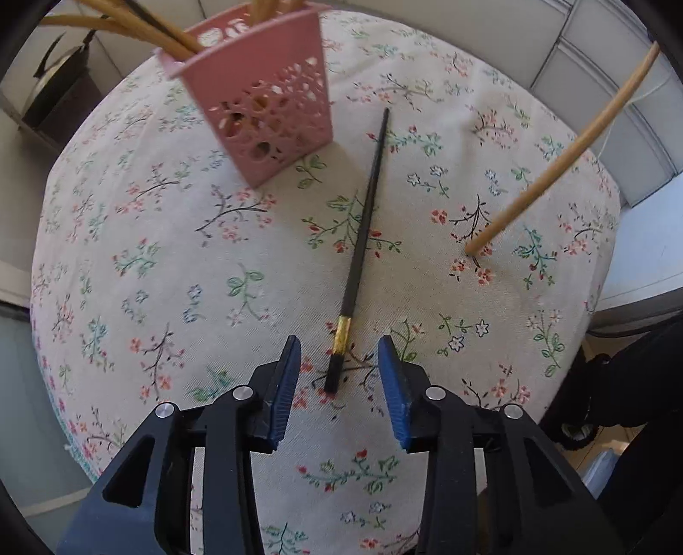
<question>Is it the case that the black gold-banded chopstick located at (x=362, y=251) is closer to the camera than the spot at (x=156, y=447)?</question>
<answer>Nope.</answer>
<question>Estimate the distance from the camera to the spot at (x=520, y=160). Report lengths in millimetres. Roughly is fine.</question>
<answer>164</answer>
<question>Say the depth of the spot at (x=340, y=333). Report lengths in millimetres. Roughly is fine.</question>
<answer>134</answer>
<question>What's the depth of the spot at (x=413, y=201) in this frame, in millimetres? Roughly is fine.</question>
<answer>154</answer>
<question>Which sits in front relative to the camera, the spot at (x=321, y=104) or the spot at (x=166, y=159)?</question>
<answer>spot at (x=321, y=104)</answer>
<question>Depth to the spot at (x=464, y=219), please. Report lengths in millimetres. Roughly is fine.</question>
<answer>150</answer>
